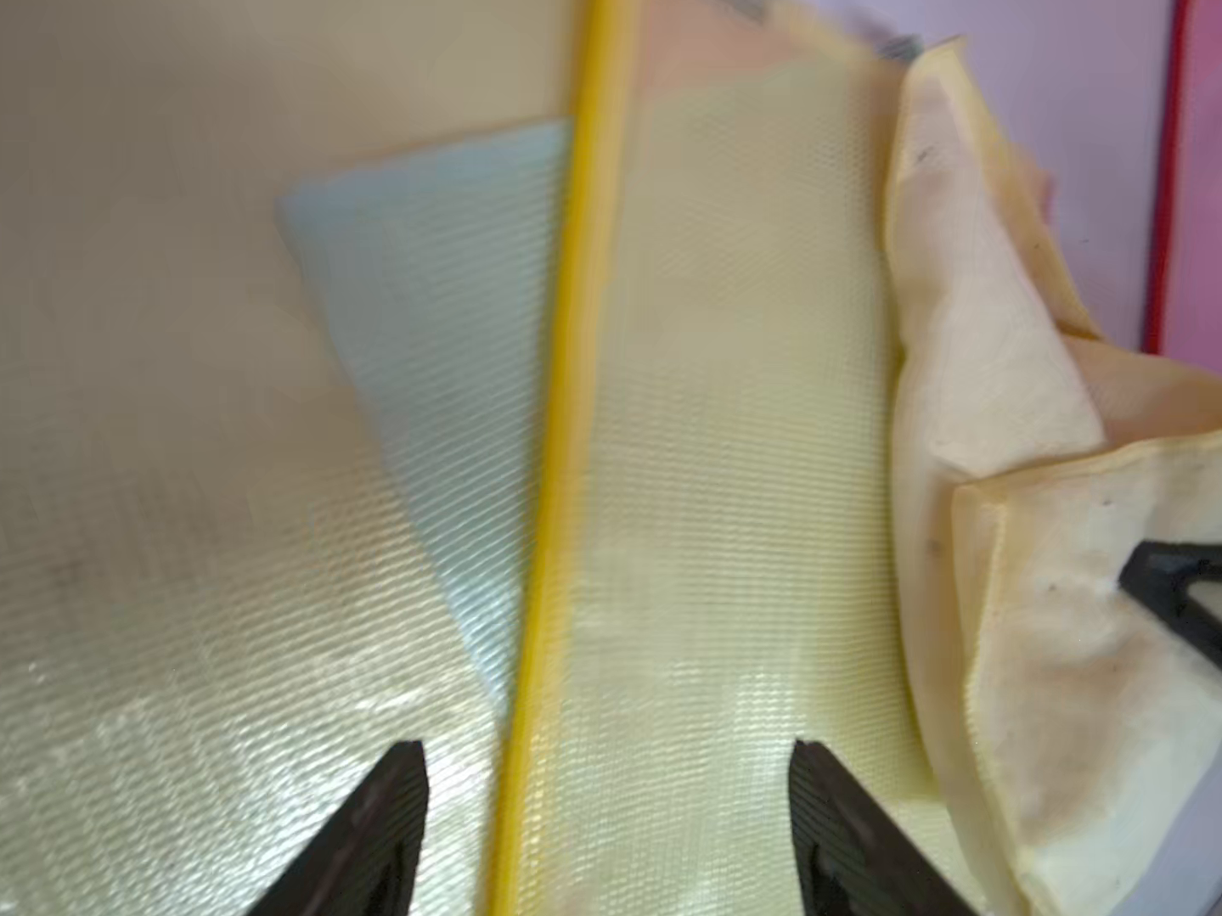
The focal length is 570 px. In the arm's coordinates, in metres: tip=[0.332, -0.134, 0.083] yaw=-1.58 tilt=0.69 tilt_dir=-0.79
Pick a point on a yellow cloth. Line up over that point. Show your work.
Yellow cloth: pixel (1072, 448)
Where the gripper would land: (475, 656)
Gap right in the picture ≈ 0.182 m
Gap up in the picture ≈ 0.053 m
Picture right, in the arm's axes = (cos(yaw), sin(yaw)) = (cos(-1.58), sin(-1.58)) = (-0.009, -1.000)
Picture up, in the arm's axes = (-sin(yaw), cos(yaw)) = (1.000, -0.009)
Move = gap right × picture right + gap up × picture up = 0.182 × (-0.009, -1.000) + 0.053 × (1.000, -0.009) = (0.051, -0.182) m
Target = tip + move = (0.332, -0.134) + (0.051, -0.182) = (0.383, -0.316) m
Distance to move = √(0.051² + (-0.182)²) = 0.189 m
Lined up to begin with (within 0.02 m)? 0.189 ≥ 0.02, so no
